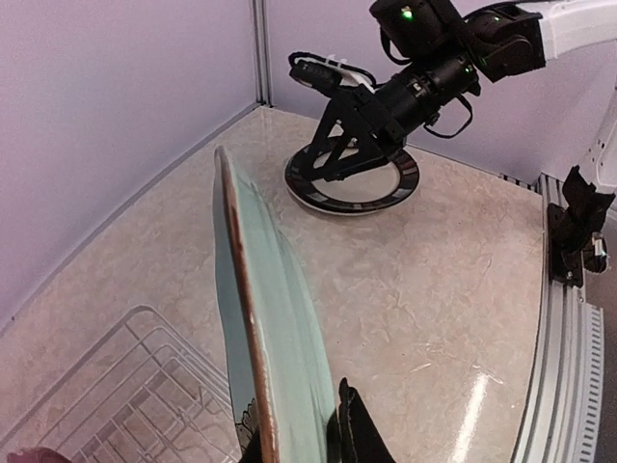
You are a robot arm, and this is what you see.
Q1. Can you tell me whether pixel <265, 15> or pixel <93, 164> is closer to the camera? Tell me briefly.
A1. The closer one is pixel <93, 164>.

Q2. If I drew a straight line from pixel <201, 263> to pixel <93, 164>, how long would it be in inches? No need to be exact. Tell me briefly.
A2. The distance is about 11 inches.

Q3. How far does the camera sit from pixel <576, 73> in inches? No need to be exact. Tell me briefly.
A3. Depth: 19 inches.

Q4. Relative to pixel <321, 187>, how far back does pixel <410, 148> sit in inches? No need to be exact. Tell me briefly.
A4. 5 inches more distance.

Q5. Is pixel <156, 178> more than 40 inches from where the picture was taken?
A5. no

